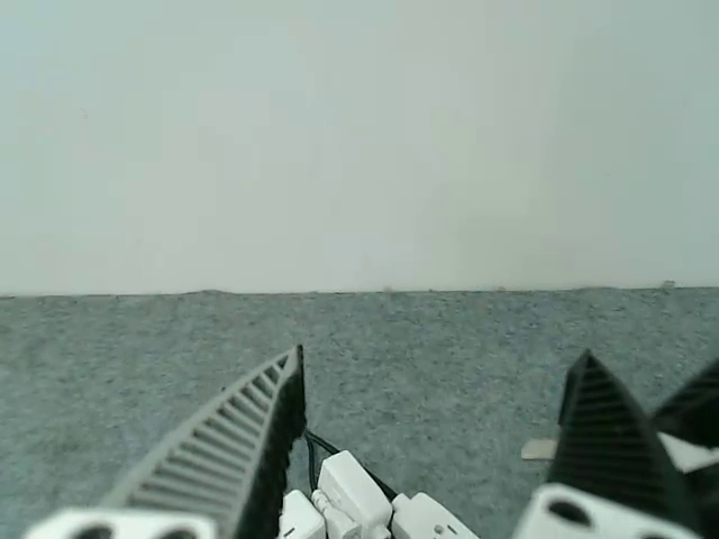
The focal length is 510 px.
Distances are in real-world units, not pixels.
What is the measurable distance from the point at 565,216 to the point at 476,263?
11.3 cm

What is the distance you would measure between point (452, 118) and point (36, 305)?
0.49 m

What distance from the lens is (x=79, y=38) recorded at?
448 mm

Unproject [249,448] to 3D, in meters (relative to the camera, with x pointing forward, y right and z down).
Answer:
(0.090, -0.019, 0.031)

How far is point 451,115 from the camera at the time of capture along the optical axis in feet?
1.65

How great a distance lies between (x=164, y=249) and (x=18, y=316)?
0.17 metres

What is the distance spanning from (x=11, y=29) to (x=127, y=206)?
18.9 cm

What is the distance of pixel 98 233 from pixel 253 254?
0.17 m

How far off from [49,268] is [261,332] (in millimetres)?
273

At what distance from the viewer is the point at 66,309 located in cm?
55.9

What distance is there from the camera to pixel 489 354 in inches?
20.07

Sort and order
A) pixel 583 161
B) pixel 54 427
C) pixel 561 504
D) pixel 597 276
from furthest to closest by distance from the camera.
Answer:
pixel 597 276 → pixel 583 161 → pixel 54 427 → pixel 561 504

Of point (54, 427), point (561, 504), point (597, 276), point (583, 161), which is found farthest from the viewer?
point (597, 276)

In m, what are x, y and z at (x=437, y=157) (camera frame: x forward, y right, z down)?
(0.535, 0.086, -0.122)

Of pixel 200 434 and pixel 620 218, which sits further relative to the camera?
pixel 620 218

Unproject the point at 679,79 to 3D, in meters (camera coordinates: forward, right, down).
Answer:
(0.464, 0.296, -0.178)

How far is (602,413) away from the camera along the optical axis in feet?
0.30

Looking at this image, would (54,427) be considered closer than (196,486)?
No

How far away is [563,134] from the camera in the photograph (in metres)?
0.50

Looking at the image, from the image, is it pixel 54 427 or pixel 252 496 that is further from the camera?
pixel 54 427

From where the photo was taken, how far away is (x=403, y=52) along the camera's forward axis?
18.00 inches

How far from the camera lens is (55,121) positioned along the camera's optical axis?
0.50 meters

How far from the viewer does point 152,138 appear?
1.685 ft
